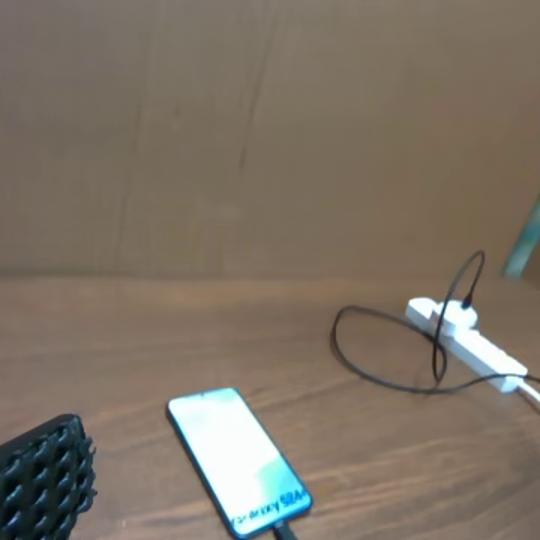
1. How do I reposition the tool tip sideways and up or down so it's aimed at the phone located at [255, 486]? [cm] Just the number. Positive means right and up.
[-5.8, -26.9]
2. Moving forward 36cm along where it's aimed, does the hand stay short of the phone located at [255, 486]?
No
